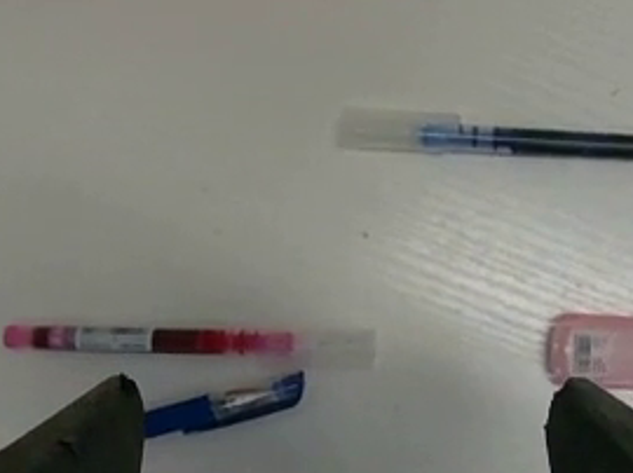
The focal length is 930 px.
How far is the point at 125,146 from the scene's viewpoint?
362mm

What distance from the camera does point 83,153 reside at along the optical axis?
0.364m

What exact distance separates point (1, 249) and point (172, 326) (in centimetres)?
7.5

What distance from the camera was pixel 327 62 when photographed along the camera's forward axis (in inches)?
13.96

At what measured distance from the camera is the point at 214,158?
35.7 cm

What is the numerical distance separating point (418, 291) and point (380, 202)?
3.6cm

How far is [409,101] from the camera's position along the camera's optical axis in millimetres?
349

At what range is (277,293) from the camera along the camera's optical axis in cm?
34.9

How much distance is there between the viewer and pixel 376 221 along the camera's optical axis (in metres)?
0.346

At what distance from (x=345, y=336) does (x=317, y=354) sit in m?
0.013

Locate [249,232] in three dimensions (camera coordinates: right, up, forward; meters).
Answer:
(-0.025, 0.001, 0.352)

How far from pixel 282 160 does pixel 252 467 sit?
0.116 metres

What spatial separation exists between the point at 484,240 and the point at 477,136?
38 mm

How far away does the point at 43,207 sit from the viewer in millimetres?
364

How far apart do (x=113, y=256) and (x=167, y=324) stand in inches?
1.33

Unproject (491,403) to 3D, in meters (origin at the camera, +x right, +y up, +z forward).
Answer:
(0.064, -0.062, 0.334)

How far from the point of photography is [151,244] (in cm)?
35.7

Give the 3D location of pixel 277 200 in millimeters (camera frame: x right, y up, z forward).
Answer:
(-14, 14, 352)
